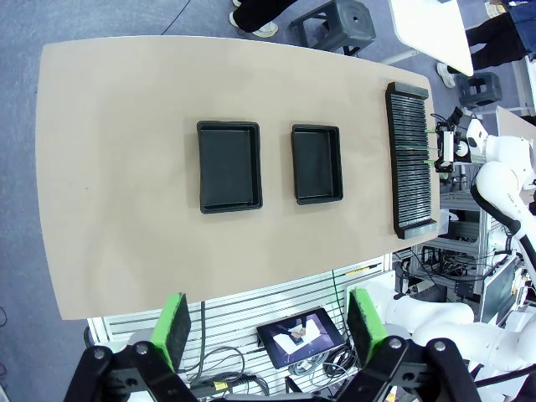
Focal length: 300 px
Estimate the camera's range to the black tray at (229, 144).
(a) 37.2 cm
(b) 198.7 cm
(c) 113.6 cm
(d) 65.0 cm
(d) 65.0 cm
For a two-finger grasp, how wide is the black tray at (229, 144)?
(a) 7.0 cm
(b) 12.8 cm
(b) 12.8 cm
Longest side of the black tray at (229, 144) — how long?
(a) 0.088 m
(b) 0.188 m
(b) 0.188 m
